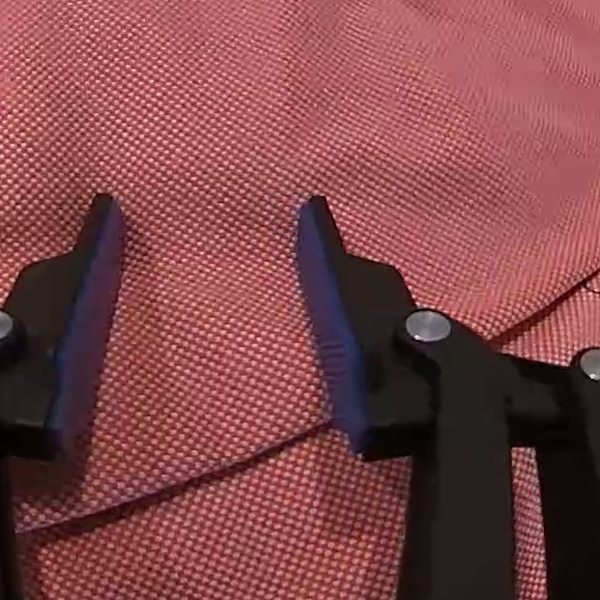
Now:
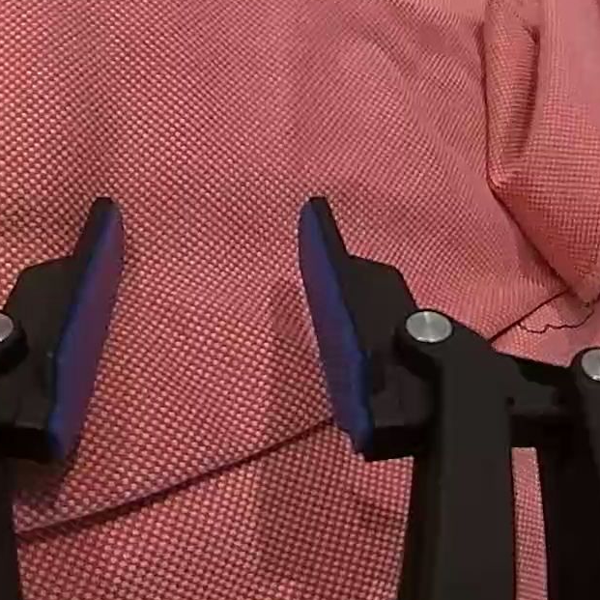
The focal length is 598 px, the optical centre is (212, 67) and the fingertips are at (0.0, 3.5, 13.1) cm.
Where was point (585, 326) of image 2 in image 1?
out of view
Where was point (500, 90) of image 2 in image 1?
[545, 19]
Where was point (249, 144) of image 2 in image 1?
[238, 122]
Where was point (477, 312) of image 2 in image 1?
[529, 278]
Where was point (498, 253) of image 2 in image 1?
[554, 205]
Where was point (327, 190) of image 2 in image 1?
[334, 163]
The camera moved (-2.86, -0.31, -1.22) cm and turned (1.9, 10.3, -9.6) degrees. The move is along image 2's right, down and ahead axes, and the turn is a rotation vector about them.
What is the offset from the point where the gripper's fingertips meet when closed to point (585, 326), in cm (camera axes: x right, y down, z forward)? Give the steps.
Match in image 1: out of view, so can't triangulate
Depth by eye ≈ 14.5 cm
Right of the camera ≈ 11.5 cm
Down from the camera ≈ 8.0 cm
Offset = (right, down, depth) - fingertips = (11.5, 8.0, 14.5) - (0.0, 3.5, 13.1) = (11.5, 4.5, 1.4) cm
Would closing now pinch that exact spot? no
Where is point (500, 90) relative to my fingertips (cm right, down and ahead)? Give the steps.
Match in image 1: (545, 19)
Lens distortion: too large to triangulate
Depth by eye ≈ 18.7 cm
Right of the camera ≈ 9.8 cm
Down from the camera ≈ 0.8 cm
Offset = (right, down, depth) - fingertips = (9.8, 0.8, 18.7) - (0.0, 3.5, 13.1) = (9.8, -2.7, 5.6) cm
Would closing now pinch that exact spot? no
